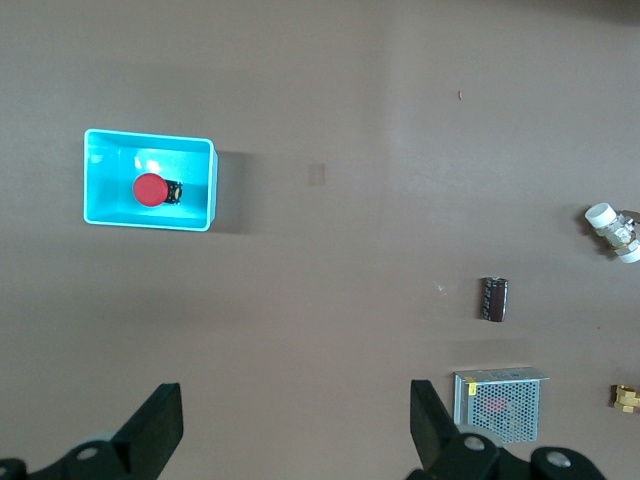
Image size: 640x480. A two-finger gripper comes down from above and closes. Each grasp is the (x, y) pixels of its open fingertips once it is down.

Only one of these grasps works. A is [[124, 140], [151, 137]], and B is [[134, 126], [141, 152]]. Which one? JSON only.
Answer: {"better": "B", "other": "too_narrow"}

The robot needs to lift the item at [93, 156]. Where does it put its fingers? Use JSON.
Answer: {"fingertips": [[158, 129], [158, 152]]}

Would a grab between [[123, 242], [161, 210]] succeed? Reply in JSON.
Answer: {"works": false, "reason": "finger_hits_object"}

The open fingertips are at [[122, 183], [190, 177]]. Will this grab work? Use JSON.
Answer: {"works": true}

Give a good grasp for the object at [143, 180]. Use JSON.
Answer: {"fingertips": [[157, 214], [158, 165]]}

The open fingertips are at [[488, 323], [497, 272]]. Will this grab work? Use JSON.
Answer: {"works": true}

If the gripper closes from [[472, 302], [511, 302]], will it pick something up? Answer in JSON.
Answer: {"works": true}

